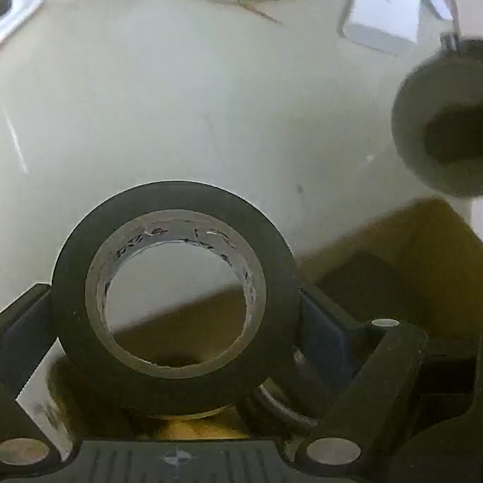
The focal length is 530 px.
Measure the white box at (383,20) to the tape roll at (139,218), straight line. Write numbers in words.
forty-six centimetres

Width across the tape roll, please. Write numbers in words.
seven centimetres

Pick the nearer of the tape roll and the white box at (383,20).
the tape roll

